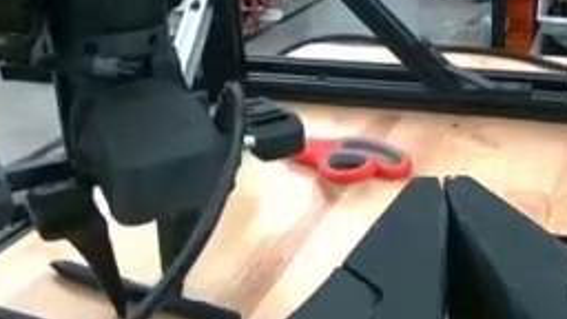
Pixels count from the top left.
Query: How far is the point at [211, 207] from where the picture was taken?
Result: Roughly 0.329 m
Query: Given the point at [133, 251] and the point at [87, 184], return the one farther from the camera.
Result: The point at [133, 251]
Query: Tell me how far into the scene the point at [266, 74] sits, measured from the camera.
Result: Roughly 0.703 m
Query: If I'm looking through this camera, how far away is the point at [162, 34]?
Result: Roughly 0.345 m
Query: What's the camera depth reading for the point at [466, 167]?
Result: Roughly 0.520 m
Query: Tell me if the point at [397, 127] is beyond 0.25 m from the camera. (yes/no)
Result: Yes
